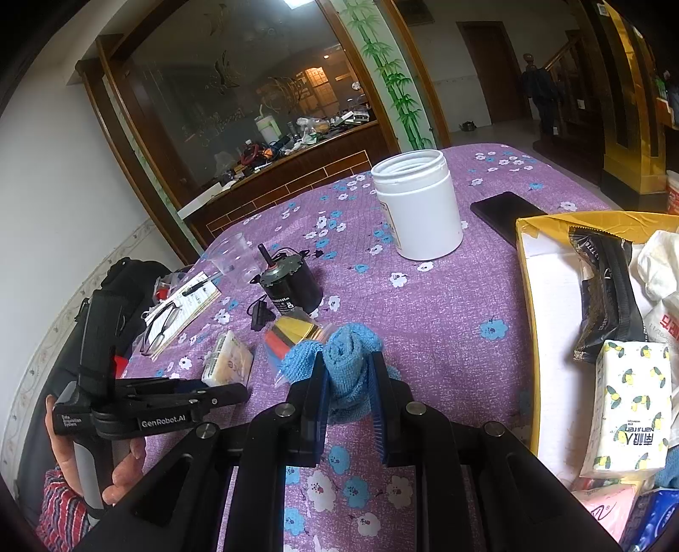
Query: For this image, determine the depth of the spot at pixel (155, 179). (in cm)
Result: The distance from the camera to the spot at pixel (155, 179) is 121.5 centimetres.
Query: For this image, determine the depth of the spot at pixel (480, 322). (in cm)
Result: The distance from the camera to the spot at pixel (480, 322) is 19.5 centimetres.
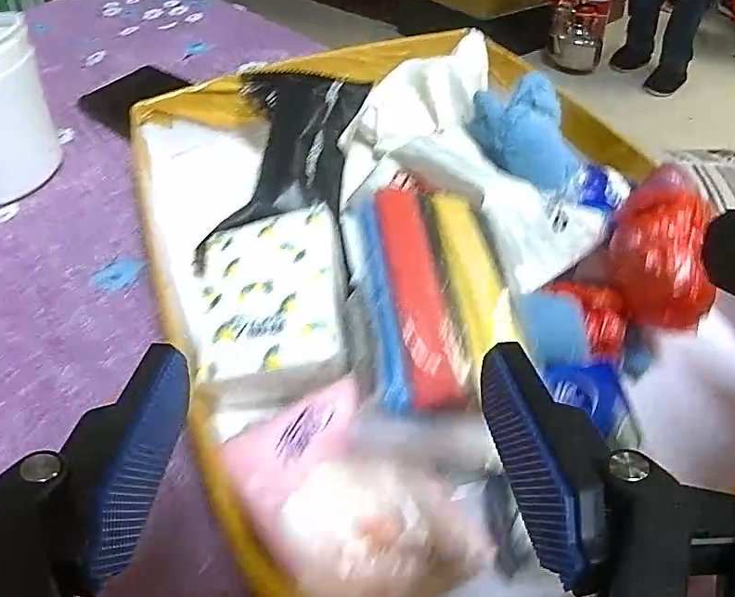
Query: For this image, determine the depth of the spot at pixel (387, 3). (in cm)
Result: The distance from the camera to the spot at pixel (387, 3) is 236.1 centimetres.
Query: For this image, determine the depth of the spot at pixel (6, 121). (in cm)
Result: The distance from the camera to the spot at pixel (6, 121) is 28.2 centimetres.
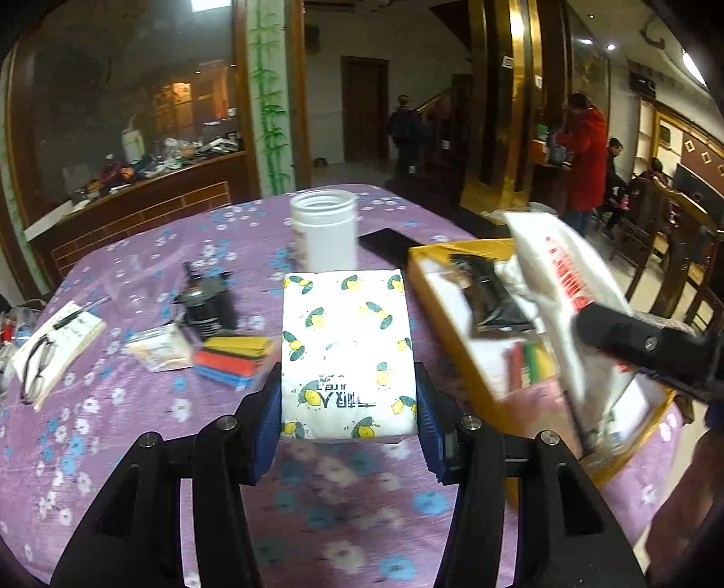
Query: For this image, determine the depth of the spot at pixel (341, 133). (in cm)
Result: The distance from the camera to the spot at pixel (341, 133) is 428.0 centimetres.
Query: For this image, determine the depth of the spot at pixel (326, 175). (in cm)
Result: The distance from the camera to the spot at pixel (326, 175) is 385.1 centimetres.
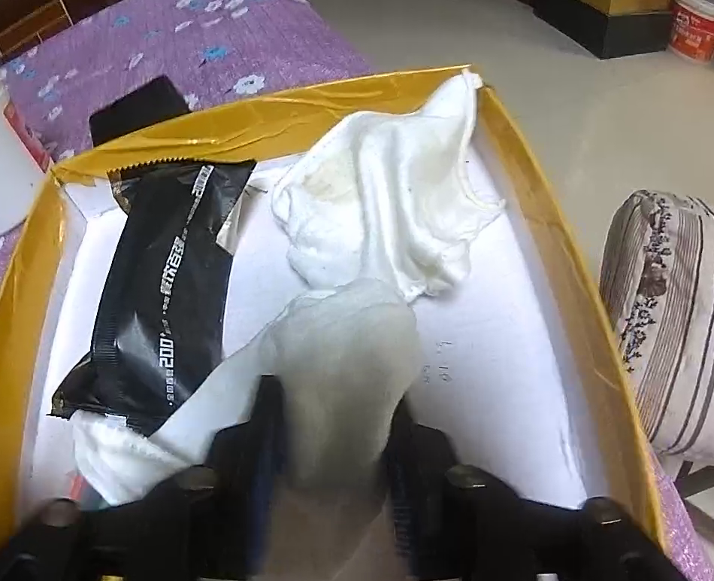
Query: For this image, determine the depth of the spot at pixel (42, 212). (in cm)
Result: The distance from the camera to the spot at pixel (42, 212) is 19.7 centimetres.
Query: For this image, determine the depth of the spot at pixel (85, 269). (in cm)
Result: The distance from the camera to the spot at pixel (85, 269) is 21.7 centimetres.
